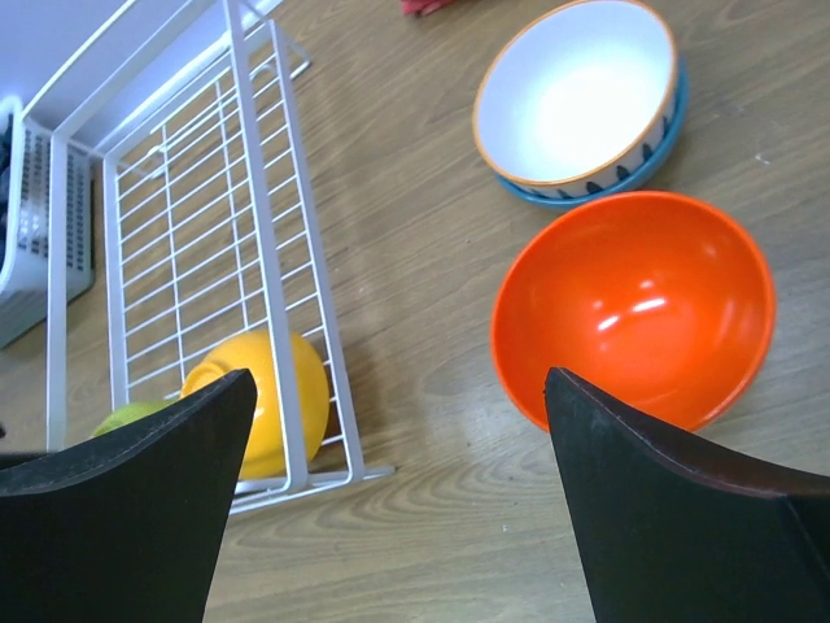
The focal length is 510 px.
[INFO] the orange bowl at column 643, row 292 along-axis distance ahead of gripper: 3.5 inches.
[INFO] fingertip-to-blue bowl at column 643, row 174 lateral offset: 5.1 inches right.
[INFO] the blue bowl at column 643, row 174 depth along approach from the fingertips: 6.0 inches.
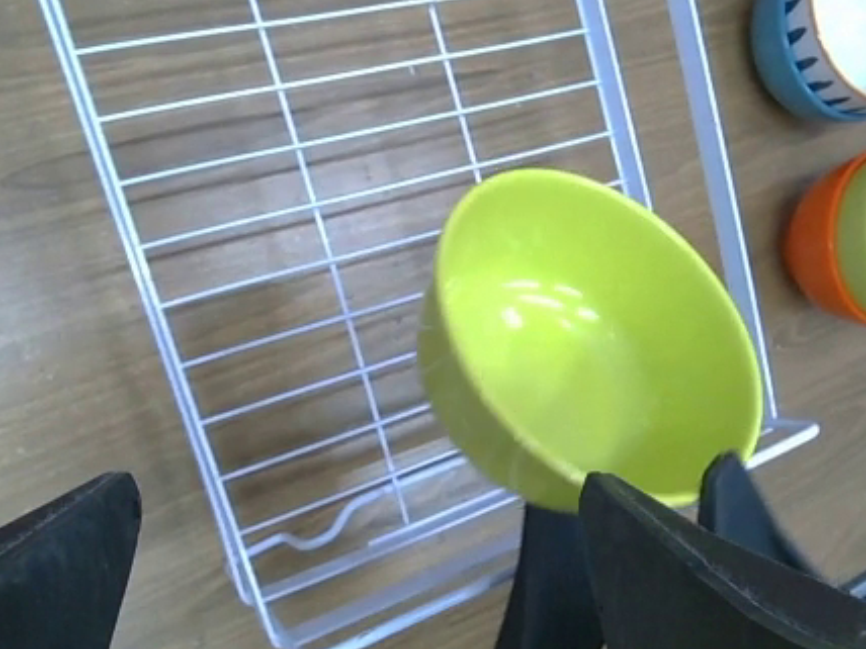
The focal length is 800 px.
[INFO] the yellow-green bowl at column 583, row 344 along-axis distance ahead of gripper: 4.3 inches.
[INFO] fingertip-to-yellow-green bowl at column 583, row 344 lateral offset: 2.9 inches right.
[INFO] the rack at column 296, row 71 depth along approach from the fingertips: 11.5 inches.
